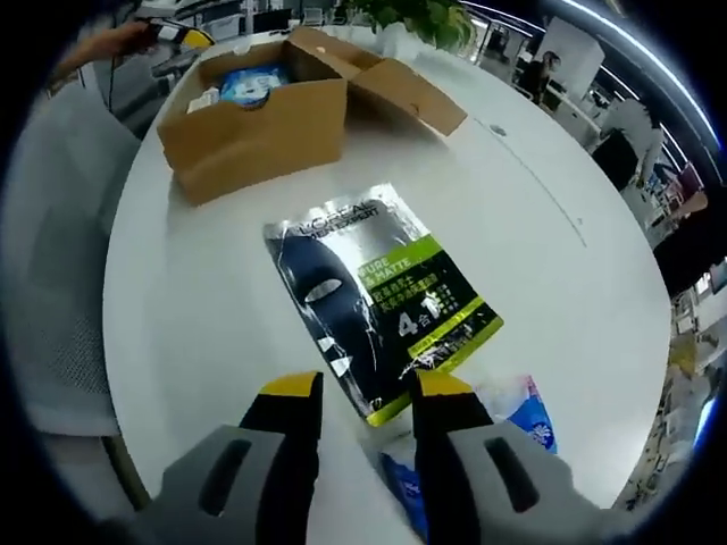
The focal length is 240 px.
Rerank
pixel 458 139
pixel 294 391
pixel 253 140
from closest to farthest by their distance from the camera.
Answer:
pixel 294 391 < pixel 253 140 < pixel 458 139

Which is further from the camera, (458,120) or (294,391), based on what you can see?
(458,120)

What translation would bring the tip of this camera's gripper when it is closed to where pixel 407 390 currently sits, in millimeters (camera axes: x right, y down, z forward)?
(15, 20, 6)

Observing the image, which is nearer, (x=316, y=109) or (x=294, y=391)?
(x=294, y=391)

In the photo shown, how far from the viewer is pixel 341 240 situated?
0.179m

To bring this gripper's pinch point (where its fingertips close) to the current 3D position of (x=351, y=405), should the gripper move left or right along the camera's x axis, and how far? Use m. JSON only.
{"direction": "left", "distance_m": 0.019}

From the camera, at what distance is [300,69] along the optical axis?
9.05 inches

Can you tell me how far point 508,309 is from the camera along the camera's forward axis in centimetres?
17.1

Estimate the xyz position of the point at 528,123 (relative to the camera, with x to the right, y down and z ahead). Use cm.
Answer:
(42.1, -37.3, 41.9)

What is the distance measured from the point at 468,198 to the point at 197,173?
0.257 meters

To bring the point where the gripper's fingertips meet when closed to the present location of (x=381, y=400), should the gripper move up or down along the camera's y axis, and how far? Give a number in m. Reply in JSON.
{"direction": "down", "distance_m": 0.024}

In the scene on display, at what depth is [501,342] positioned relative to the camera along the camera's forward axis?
157 mm

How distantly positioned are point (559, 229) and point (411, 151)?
21.7cm

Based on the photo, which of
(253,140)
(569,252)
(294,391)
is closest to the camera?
(294,391)

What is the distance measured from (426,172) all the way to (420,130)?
96 millimetres

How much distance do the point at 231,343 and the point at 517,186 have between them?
349 millimetres

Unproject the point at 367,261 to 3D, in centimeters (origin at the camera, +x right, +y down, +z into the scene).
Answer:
(0.2, -0.5, 17.3)

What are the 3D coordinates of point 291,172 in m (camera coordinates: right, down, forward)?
(-0.069, -0.092, 0.207)

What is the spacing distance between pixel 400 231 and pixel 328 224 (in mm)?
57

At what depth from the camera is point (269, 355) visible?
13.6 centimetres

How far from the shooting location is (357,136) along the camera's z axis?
249 mm

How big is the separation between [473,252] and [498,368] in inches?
3.90

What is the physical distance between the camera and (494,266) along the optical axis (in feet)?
0.618

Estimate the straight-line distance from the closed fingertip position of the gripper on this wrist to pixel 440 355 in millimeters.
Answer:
43

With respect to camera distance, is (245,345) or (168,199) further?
(168,199)

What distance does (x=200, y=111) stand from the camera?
0.111m

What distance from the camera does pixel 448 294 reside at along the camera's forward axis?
0.168 meters
